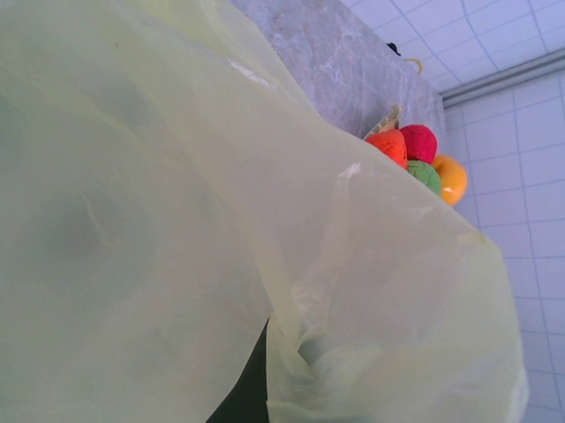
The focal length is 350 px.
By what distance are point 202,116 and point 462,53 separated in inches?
23.62

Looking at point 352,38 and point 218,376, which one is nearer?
point 218,376

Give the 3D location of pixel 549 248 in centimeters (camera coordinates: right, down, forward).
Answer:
(50.3, 6.7, 64.1)

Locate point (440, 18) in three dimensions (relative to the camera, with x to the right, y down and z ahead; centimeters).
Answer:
(25.5, -31.3, 55.0)

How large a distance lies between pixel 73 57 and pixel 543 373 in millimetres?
836

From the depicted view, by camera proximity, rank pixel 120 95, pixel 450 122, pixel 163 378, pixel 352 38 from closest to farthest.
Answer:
1. pixel 163 378
2. pixel 120 95
3. pixel 352 38
4. pixel 450 122

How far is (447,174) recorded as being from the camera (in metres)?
0.474

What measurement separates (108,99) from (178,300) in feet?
0.458

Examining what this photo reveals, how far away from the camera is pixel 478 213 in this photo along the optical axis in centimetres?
73.2

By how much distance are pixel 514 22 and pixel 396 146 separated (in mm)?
390

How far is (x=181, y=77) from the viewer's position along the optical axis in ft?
0.828

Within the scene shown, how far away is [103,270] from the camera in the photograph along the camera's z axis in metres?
0.202

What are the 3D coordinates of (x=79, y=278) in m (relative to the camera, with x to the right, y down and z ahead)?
(-0.113, 0.037, 0.193)

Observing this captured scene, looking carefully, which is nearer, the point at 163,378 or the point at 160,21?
the point at 163,378

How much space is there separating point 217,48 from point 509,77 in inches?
26.52

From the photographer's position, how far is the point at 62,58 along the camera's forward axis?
0.207 metres

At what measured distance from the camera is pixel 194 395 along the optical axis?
0.712 feet

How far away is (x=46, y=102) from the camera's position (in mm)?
197

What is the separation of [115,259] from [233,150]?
0.111 metres

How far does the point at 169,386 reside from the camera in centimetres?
21.0

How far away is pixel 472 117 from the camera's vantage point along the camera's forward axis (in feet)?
2.493

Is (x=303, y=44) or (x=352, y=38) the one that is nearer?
(x=303, y=44)

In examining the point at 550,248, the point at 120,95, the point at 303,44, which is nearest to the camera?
the point at 120,95
